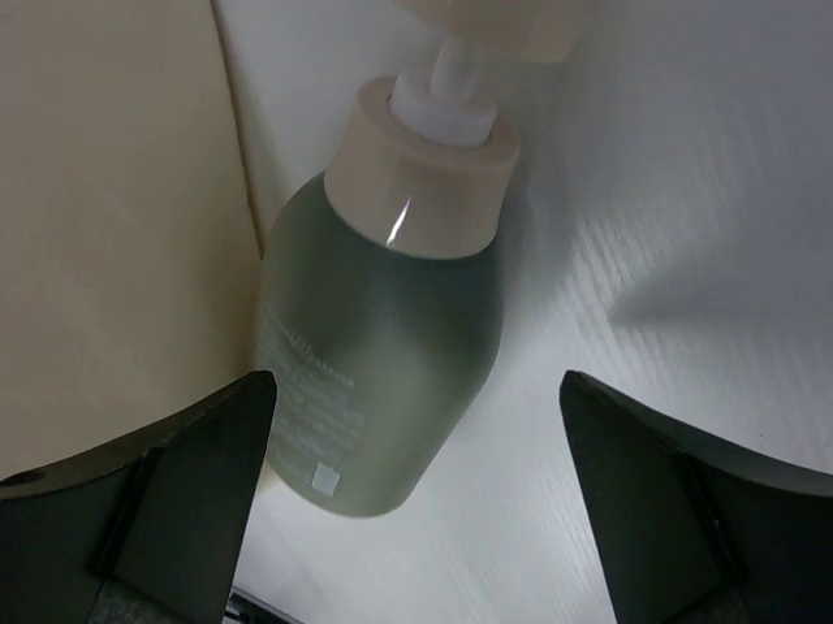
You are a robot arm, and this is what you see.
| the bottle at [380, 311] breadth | 2.8 in |
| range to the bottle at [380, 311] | 5.1 in |
